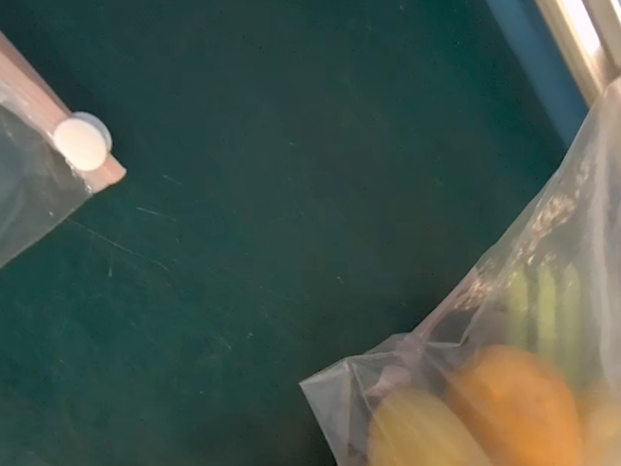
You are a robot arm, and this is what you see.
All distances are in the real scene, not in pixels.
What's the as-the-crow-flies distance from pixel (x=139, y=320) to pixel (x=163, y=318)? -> around 0.8 cm
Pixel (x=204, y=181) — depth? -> around 20.3 cm
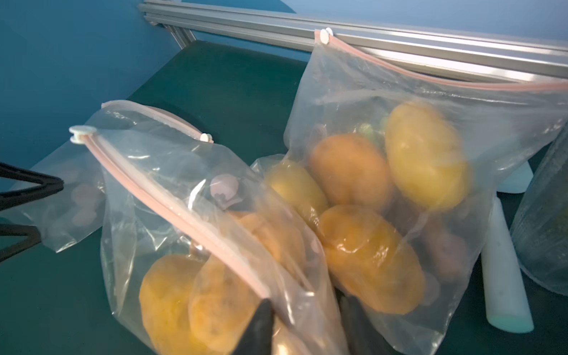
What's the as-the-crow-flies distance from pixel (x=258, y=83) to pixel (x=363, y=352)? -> around 42.2 cm
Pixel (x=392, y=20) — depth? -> around 29.4 cm
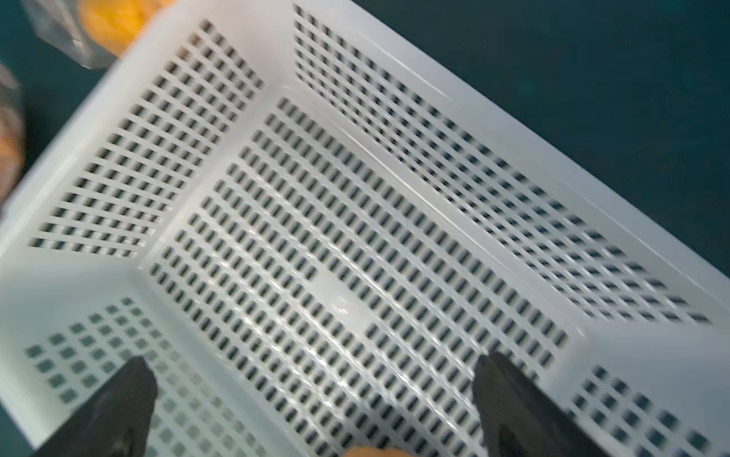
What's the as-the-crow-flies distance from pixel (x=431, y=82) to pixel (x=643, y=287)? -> around 14.0 cm
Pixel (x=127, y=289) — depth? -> around 27.5 cm
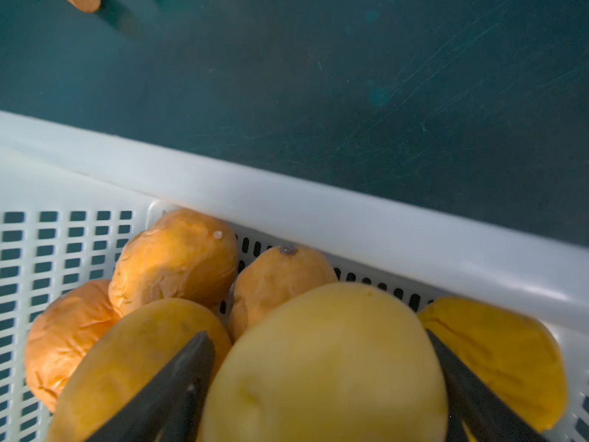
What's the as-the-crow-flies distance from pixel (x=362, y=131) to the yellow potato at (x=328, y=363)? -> around 12.4 cm
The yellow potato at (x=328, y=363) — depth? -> around 6.5 cm
